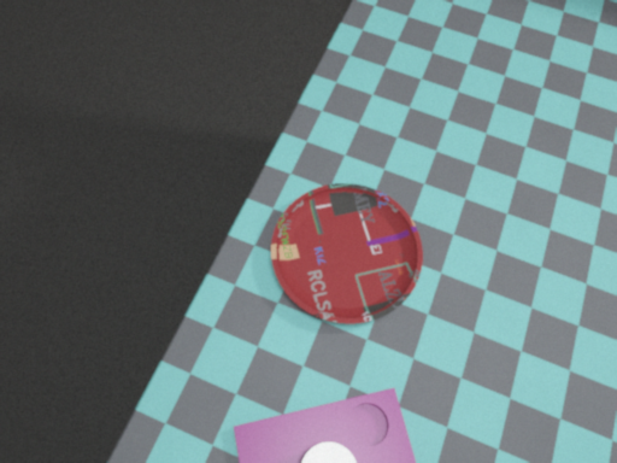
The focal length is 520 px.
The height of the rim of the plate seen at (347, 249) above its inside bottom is 1.1 cm.
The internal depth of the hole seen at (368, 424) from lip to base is 0.8 cm.
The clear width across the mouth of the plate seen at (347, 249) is 13.6 cm.
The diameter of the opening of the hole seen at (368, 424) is 3.4 cm.
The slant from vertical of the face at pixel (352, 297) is 90°.
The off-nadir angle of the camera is 25°.
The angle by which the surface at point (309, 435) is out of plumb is 90°.
